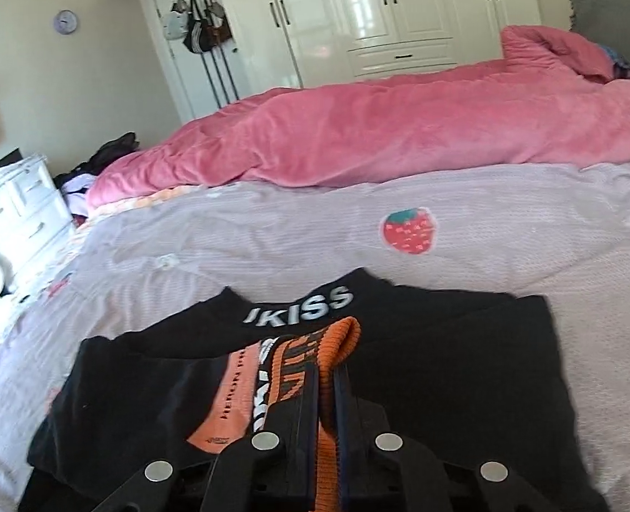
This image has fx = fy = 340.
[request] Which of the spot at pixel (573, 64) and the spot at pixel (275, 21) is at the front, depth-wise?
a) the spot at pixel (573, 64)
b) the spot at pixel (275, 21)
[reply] a
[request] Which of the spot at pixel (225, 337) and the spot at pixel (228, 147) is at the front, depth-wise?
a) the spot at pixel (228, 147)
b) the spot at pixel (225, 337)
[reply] b
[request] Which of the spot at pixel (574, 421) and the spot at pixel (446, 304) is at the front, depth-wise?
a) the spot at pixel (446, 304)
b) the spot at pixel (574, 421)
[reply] b
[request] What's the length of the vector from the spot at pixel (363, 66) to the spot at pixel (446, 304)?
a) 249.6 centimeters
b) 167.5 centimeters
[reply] a
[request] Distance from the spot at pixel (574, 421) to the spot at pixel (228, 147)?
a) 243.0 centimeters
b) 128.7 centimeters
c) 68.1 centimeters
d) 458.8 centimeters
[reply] c
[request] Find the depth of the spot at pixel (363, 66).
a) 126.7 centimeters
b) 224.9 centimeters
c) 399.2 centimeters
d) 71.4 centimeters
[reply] b
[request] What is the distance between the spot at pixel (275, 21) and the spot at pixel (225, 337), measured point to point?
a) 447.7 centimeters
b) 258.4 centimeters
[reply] b
